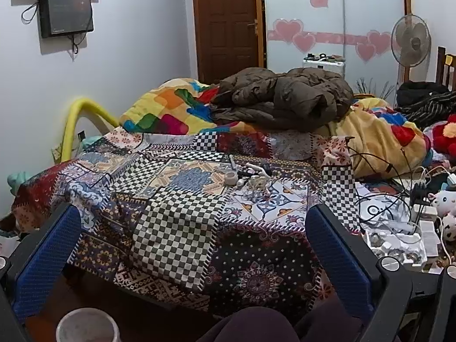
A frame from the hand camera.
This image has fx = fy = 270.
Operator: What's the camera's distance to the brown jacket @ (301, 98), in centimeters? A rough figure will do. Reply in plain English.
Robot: The camera is separated from the brown jacket @ (301, 98) by 81cm.
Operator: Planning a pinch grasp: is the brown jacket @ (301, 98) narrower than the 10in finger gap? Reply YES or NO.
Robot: YES
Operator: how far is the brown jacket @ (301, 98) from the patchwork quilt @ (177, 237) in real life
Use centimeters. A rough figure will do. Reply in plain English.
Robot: Measured in 3D, the distance from the patchwork quilt @ (177, 237) to the brown jacket @ (301, 98) is 57cm.
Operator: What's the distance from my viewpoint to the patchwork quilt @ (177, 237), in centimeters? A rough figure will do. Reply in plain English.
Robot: The estimated depth of the patchwork quilt @ (177, 237) from the camera is 61cm.
